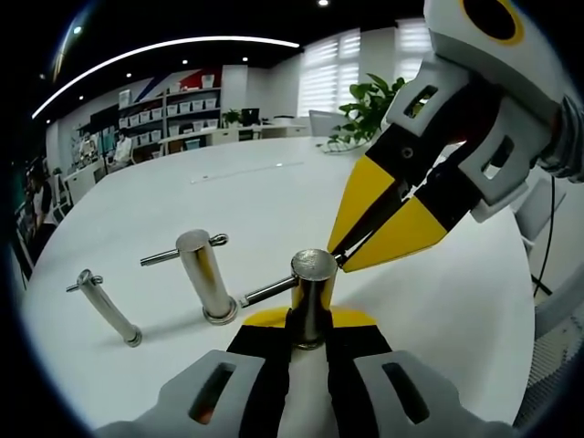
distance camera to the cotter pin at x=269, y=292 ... 77 mm
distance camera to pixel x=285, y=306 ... 131 mm
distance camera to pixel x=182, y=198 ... 289 mm
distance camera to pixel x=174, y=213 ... 242 mm
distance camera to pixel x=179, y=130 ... 3569 mm
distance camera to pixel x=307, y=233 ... 215 mm
